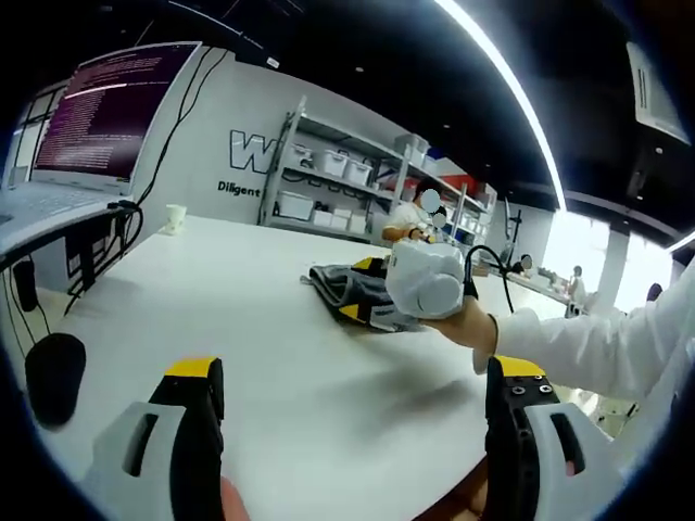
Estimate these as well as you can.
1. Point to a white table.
(217, 315)
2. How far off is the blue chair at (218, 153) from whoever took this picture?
I don't see the blue chair anywhere in the frame.
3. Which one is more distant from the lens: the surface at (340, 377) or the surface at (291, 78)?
The surface at (291, 78)
